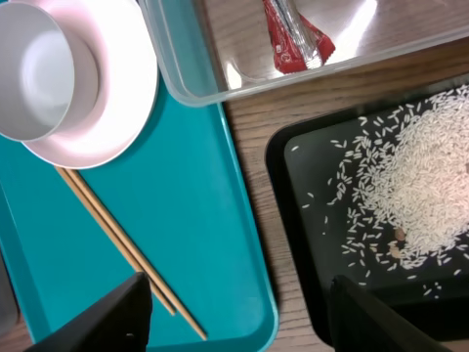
[request] how far is the white plate at 107,23 in front of gripper along the direction its pointing
[centimetres]
[reply] 25.5 centimeters
[request] I need to center on the teal tray at 170,189. Shift left or right?
[reply] left
[request] What advance is still needed to bring the fingertips level with the teal tray at 170,189 in centimetres?
[reply] 20.7 centimeters
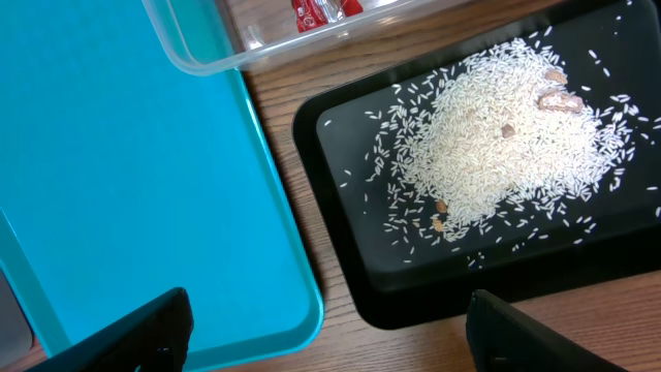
[request] how far is the black tray at 414,292 in front of gripper along the direction its pointing
[centimetres]
[reply] 15.3 centimeters
[request] I need to center on the teal tray at 146,207. Shift left or right?
[reply] left
[request] What advance is still needed to bring the fingertips level with the teal tray at 146,207 in centimetres?
[reply] 19.8 centimeters
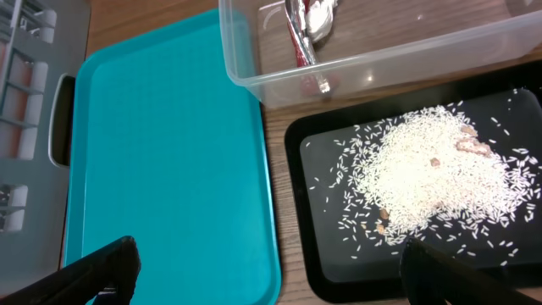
[request] how far is the black tray at 347,280 in front of gripper along the direction its pointing
[centimetres]
[reply] 13.4 centimeters
[request] I need to center on the black tray at 347,280. Shift left or right?
[reply] right
[request] What advance is still needed to bring the fingertips level with the teal tray at 170,187 in centimetres?
[reply] 24.3 centimeters
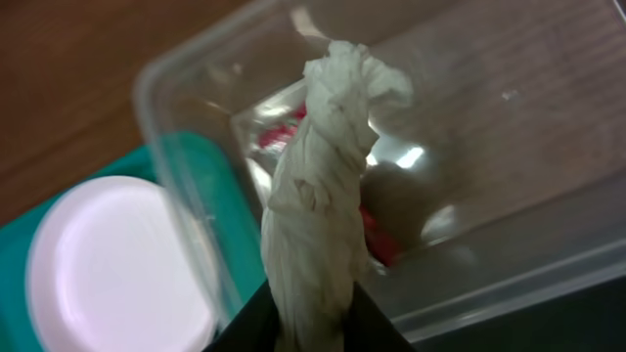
[request] how far is the teal tray at 236,226 in front of gripper along the direction its pointing
[centimetres]
[reply] 14.6 centimeters
[request] I need to center on the teal tray at 236,226. Shift left or right?
[reply] left
[request] What advance is still needed to bring the fingertips level with the white plate at 115,301 in centimetres?
[reply] 13.8 centimeters
